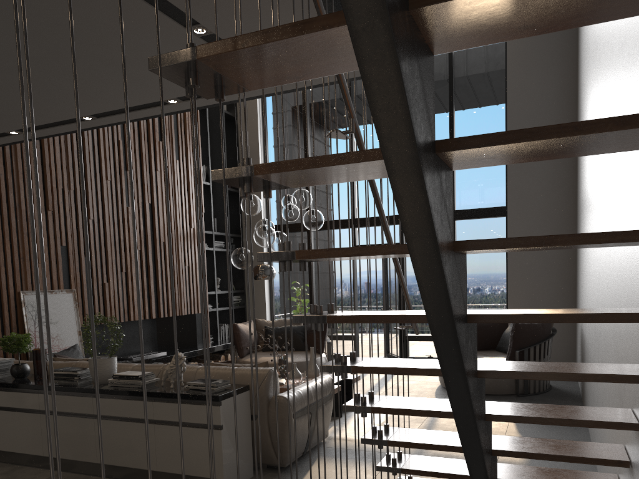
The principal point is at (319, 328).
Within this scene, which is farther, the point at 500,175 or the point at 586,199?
the point at 500,175

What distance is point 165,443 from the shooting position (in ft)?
12.9

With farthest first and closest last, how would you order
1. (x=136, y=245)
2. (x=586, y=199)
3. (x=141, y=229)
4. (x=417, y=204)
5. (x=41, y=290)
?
(x=141, y=229) → (x=41, y=290) → (x=586, y=199) → (x=417, y=204) → (x=136, y=245)

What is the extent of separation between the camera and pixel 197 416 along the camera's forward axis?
12.4 ft

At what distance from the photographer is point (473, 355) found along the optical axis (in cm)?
191

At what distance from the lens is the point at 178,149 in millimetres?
8235

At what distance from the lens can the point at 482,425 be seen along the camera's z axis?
2131mm

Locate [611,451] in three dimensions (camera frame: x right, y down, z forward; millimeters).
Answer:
(1274, 540, 2386)

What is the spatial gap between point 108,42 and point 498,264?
23.8 ft

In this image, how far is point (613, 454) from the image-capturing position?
2.35 m

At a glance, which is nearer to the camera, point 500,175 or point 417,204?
point 417,204

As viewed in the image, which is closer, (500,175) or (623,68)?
(623,68)

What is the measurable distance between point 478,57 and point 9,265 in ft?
24.2

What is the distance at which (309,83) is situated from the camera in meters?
3.30

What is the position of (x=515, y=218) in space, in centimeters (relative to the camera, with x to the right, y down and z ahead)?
(299, -168, 835)

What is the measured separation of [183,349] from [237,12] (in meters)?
6.59

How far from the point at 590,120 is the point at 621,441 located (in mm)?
1922

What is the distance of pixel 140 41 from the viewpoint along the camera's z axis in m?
2.67

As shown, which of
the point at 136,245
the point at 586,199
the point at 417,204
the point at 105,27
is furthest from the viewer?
the point at 586,199

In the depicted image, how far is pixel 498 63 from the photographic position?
8.48 m

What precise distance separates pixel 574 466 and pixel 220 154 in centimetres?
788

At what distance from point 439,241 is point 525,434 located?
4131 mm

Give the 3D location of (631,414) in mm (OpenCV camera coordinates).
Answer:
(1228, 339, 2151)
